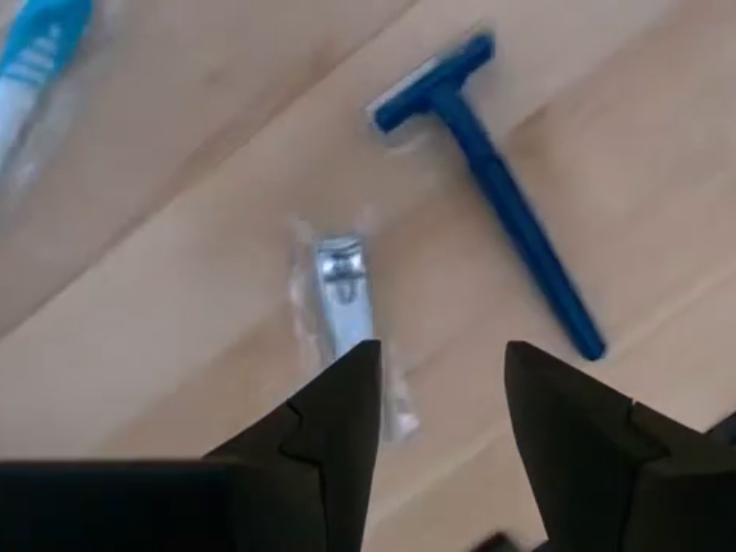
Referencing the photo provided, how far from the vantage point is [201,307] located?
0.17m

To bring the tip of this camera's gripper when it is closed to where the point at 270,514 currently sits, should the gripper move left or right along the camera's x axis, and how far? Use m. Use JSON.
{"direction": "left", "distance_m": 0.026}

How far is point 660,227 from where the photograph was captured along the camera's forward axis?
0.562 ft

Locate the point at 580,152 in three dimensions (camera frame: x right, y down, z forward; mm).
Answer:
(70, -41, 160)

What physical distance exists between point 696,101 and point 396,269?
0.377ft

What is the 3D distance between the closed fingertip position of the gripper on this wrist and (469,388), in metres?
0.08

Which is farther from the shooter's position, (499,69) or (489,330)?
(489,330)

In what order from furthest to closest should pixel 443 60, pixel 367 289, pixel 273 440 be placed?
pixel 367 289
pixel 443 60
pixel 273 440

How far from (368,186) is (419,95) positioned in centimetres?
3.1

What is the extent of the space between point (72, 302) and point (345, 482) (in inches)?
5.10

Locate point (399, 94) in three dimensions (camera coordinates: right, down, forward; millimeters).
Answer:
(10, -54, 148)

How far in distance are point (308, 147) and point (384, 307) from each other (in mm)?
58

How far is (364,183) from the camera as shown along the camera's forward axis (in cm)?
15.8

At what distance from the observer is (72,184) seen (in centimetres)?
15.1

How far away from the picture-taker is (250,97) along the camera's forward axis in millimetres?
147

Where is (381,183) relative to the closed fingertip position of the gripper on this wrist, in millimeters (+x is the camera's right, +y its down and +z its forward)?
(-13, -50, 50)

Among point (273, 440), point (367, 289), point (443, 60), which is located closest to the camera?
point (273, 440)

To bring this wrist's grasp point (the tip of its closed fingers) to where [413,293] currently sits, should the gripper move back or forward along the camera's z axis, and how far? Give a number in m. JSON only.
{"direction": "forward", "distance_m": 0.063}

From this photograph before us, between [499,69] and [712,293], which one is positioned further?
[712,293]

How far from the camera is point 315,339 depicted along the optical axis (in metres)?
0.17

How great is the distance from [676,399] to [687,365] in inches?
0.62

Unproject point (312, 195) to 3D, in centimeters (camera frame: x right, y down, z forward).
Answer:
(-1.7, -2.5, 15.8)

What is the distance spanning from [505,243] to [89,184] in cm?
13.1

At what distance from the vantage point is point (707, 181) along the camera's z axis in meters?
0.17

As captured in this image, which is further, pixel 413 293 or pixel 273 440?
pixel 413 293

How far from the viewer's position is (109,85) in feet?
0.47

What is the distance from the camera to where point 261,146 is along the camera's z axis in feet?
0.50
